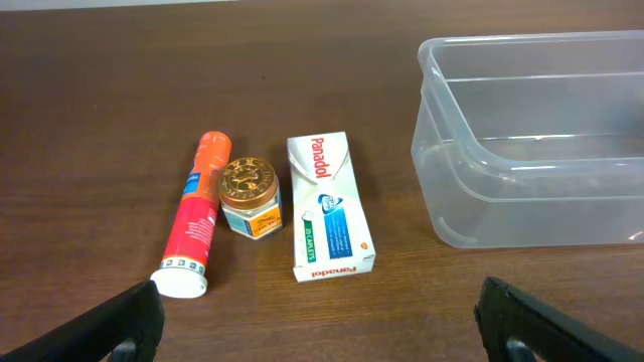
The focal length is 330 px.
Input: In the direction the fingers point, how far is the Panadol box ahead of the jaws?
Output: 5.0 inches
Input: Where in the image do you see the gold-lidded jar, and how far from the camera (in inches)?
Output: <248, 193>, 8.6 inches
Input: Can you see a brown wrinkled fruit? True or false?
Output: False
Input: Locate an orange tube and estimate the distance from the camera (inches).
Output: <191, 226>, 8.7 inches
